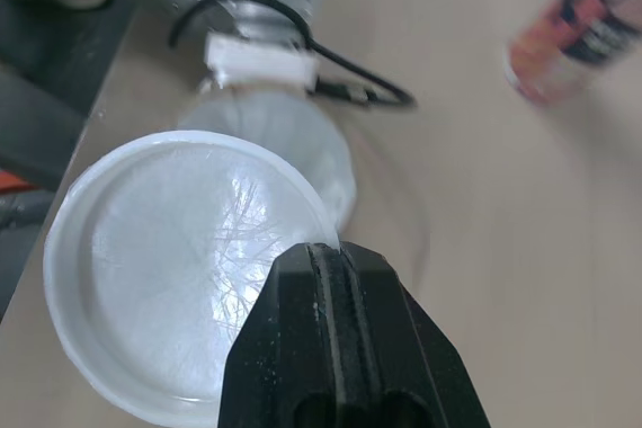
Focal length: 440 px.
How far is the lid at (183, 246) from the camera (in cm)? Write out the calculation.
Physical size ~ 6.8 cm
Edge pixels: (91, 384), (253, 144)
Apparent size = sqrt((253 - 91)**2 + (384 - 144)**2) = 290 px
Depth = focal length * physical size / apparent size = 440 * 6.8 / 290 = 10.3 cm
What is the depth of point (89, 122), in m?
0.28
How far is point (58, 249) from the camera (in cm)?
10.2
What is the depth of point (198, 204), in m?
0.11
